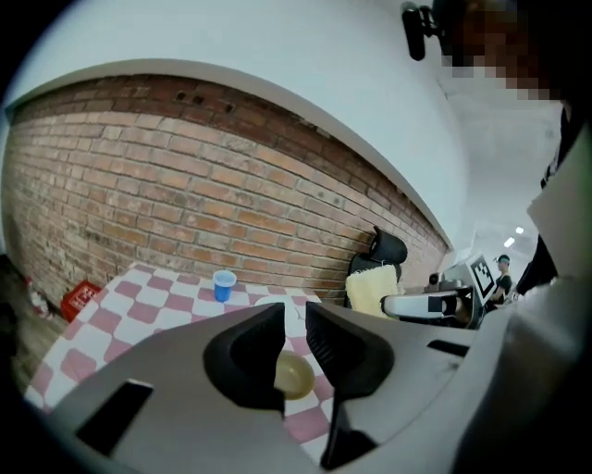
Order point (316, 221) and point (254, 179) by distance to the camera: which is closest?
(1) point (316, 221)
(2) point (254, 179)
(2) point (254, 179)
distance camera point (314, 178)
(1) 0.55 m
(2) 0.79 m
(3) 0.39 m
(1) 0.55 m
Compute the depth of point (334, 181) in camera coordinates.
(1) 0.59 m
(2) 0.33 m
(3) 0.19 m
(1) 0.59 m
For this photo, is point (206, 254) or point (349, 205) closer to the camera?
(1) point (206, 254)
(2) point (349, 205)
(1) point (206, 254)
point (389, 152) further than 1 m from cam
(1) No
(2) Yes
(1) No
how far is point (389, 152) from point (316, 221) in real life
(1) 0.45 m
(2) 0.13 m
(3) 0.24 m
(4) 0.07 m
(1) 0.45 m
